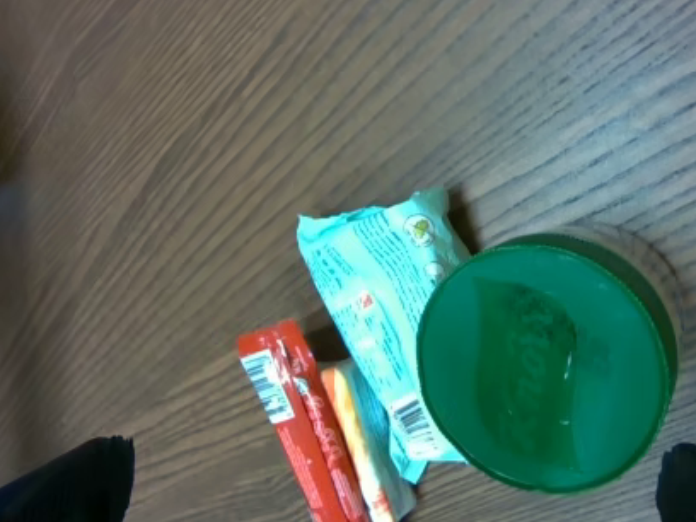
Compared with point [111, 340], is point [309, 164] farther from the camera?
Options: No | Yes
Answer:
No
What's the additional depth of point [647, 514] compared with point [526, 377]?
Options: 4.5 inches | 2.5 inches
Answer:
2.5 inches
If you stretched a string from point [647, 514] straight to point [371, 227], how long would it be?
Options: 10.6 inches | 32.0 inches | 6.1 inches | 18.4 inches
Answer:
6.1 inches
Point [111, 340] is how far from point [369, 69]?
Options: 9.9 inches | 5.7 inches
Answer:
9.9 inches
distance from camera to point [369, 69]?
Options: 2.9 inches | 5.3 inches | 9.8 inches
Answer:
9.8 inches
